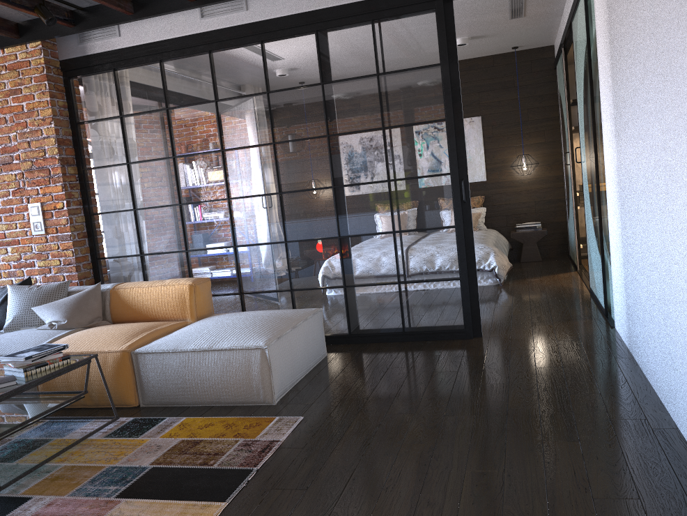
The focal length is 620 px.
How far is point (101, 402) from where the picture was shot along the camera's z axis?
3.75 metres

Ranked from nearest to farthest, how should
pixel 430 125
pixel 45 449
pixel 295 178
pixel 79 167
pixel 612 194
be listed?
pixel 45 449, pixel 612 194, pixel 430 125, pixel 295 178, pixel 79 167

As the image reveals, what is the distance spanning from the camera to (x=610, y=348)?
382cm

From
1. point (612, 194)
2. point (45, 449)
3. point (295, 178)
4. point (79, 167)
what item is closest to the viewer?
point (45, 449)

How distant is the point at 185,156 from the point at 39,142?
47.8 inches

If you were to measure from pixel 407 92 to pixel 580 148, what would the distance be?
2037 millimetres

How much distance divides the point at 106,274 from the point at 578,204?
5.49 metres

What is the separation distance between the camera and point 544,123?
8.07 m

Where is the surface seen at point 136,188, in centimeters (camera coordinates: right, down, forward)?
(-168, -56, 503)

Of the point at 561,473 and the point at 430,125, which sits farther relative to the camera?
the point at 430,125

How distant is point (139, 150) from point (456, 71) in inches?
101

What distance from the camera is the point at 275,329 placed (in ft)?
12.3

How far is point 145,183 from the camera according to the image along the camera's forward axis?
5005 mm

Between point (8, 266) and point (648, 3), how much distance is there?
5007 mm

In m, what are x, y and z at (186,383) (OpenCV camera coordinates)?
(-0.91, 0.72, 3.58)

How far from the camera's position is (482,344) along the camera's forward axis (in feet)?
14.0

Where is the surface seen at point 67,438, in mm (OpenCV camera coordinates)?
(-1461, 957, 3279)

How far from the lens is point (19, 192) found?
5101 millimetres

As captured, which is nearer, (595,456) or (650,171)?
(595,456)

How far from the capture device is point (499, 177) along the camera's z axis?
8310 millimetres

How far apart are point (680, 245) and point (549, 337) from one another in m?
2.02

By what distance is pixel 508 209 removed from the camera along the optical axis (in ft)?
27.3

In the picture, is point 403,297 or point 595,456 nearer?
point 595,456
